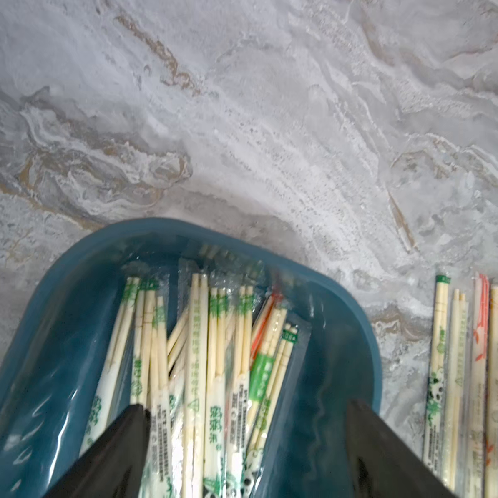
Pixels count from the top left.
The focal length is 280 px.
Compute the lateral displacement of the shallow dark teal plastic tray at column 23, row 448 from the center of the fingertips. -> 10.9 cm to the left
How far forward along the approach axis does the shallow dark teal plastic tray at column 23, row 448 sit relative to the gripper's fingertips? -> 2.0 cm
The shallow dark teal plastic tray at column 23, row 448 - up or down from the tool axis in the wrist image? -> down
